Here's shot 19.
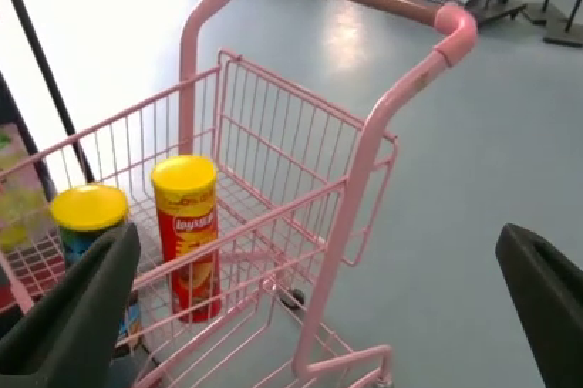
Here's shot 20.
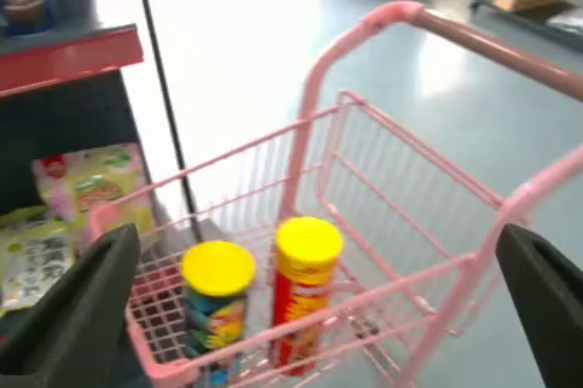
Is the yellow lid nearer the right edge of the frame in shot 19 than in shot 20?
no

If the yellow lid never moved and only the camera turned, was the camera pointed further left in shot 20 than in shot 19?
yes

